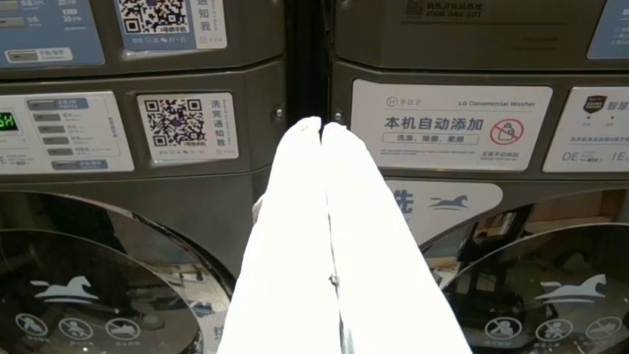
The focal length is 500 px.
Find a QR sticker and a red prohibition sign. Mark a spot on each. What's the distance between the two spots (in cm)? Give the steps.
QR sticker: pixel (188, 120), depth ≈ 54.8 cm
Red prohibition sign: pixel (507, 131), depth ≈ 52.5 cm
Offset in the image plane ≈ 34.1 cm
Depth offset = 54.8 - 52.5 = 2.3 cm
Total distance = √(offset in the image plane² + depth offset²) = √(34.1² + 2.3²) = 34.2 cm
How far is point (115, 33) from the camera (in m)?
0.48
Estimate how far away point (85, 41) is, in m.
0.48
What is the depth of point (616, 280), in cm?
69.6
